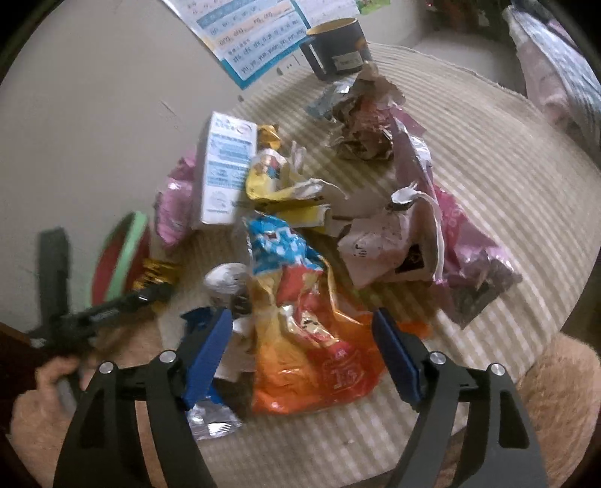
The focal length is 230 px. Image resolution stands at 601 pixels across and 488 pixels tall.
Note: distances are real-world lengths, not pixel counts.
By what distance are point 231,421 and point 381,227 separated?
0.184 metres

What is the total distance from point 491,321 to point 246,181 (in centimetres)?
22.4

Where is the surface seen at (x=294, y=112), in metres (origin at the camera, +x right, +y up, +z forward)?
(-0.008, 0.194, 0.276)

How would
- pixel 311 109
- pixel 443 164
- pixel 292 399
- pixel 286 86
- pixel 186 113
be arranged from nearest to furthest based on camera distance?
pixel 292 399, pixel 443 164, pixel 311 109, pixel 286 86, pixel 186 113

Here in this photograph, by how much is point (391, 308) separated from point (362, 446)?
0.328 ft

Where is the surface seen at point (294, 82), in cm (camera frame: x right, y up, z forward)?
(-1.1, 29.7, 32.2)

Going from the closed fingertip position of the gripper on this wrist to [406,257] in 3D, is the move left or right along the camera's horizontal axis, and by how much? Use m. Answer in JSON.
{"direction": "right", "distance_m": 0.062}

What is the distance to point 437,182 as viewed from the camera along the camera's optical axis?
157 millimetres

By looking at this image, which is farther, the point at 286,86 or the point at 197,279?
the point at 286,86

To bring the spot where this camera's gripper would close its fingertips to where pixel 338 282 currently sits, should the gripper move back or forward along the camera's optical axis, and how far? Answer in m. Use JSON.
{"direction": "forward", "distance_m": 0.034}

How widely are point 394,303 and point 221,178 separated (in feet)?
0.551

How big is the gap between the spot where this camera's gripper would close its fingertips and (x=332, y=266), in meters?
0.054

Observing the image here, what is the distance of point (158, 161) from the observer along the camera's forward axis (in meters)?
0.501

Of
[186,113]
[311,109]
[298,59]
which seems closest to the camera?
[311,109]

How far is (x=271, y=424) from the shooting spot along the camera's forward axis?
140 millimetres

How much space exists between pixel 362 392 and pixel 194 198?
0.197 m

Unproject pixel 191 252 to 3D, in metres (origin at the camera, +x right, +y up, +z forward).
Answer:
(-0.128, 0.001, 0.250)

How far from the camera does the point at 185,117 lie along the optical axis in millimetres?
489

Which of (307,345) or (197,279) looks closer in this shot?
(307,345)

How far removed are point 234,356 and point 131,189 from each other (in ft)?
1.895

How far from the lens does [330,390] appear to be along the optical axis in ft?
0.356

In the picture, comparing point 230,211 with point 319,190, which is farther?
point 230,211

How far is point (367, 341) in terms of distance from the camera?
113 millimetres

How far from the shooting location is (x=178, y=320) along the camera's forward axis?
219 mm

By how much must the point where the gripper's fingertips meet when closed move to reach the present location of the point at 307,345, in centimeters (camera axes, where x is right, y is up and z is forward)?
(0.2, -1.1, -1.8)

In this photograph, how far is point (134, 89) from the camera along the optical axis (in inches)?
13.46

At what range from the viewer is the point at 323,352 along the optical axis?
4.33 inches
